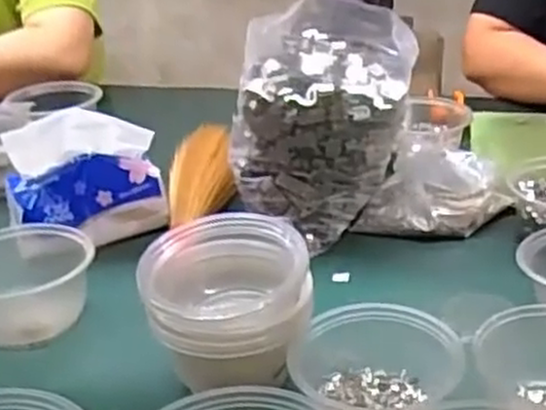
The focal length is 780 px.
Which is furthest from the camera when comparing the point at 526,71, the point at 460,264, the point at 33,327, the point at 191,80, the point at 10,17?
the point at 191,80

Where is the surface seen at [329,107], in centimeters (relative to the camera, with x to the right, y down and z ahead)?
(5.1, -8.7, 69.4)

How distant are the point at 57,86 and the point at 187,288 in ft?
1.67

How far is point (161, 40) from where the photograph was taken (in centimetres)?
201.1

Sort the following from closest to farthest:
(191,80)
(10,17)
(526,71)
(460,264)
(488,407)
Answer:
(488,407)
(460,264)
(526,71)
(10,17)
(191,80)

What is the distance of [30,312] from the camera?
632mm

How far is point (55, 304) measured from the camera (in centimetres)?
64.1

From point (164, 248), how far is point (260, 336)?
0.09 metres

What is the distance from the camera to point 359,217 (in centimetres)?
78.0

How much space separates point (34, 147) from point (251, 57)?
21.1 centimetres

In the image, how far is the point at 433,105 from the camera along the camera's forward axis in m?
0.96

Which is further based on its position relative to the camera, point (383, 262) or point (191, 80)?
point (191, 80)

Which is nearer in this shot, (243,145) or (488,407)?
(488,407)

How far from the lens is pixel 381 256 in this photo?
2.410ft

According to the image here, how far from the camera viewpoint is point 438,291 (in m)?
0.68

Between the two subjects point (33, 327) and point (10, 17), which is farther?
point (10, 17)

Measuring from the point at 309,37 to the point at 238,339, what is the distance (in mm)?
327

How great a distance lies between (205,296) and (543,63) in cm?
64.2

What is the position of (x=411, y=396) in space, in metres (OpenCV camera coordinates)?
(0.096, 0.133, 0.533)

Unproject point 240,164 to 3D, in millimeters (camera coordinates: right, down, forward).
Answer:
(-30, -39, 748)

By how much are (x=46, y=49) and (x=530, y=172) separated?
2.212 feet

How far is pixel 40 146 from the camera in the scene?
0.72 m

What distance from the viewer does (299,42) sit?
2.403ft
